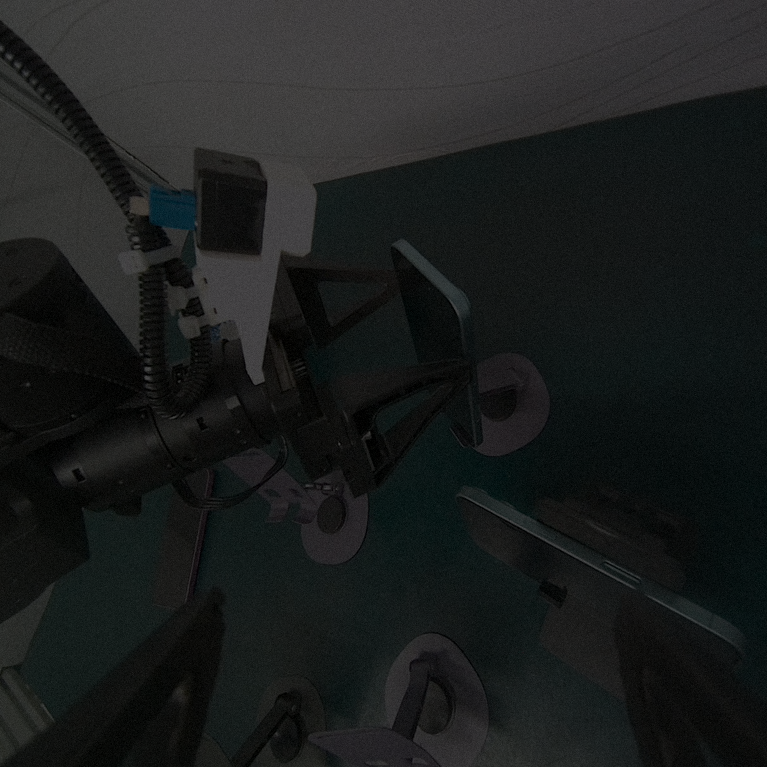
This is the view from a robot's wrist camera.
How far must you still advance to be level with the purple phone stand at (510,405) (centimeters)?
25.5 cm

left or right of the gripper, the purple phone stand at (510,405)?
right

